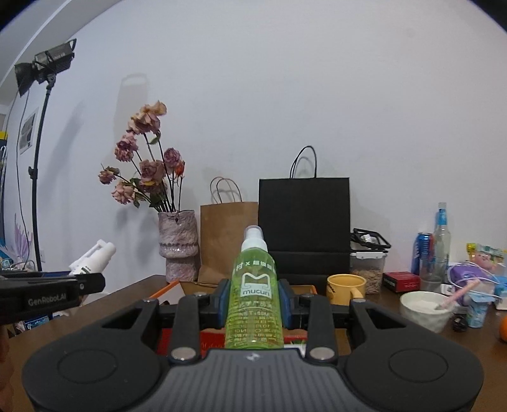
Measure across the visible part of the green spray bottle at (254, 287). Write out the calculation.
Real size ≈ 2.7 cm
Opposite edges: (230, 287), (277, 287)
Size in pixels = 277 - 230 = 47 px
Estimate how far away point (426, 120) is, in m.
0.585
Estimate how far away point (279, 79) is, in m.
0.697
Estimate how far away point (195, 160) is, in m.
0.794
